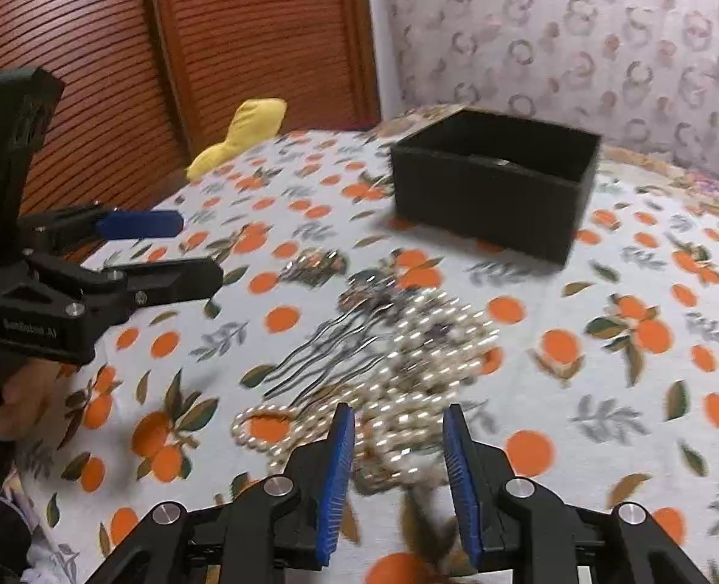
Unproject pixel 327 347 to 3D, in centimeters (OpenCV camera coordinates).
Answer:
(-1.7, 2.8, 19.1)

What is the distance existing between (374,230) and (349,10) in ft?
4.077

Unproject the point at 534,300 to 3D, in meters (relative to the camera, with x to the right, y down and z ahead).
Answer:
(0.097, 0.004, 0.192)

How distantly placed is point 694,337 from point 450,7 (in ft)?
7.257

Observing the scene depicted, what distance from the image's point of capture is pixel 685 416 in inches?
4.66

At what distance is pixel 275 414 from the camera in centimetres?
16.3

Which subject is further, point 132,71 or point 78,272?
point 132,71

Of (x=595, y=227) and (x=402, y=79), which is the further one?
(x=402, y=79)

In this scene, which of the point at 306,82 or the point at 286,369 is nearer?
the point at 286,369

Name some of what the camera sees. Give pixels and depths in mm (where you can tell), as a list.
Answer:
- black box (492, 200): 213 mm
- pearl necklace (401, 376)

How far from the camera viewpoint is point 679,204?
0.839 ft

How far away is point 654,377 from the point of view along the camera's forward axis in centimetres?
13.9

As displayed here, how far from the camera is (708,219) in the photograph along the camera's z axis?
0.768 feet

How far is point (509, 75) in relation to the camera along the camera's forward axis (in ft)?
5.573

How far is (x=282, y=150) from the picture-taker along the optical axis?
45.4 cm

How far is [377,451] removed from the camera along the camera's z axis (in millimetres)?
136

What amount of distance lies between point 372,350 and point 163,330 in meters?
0.142

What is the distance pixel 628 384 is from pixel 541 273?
0.088 metres
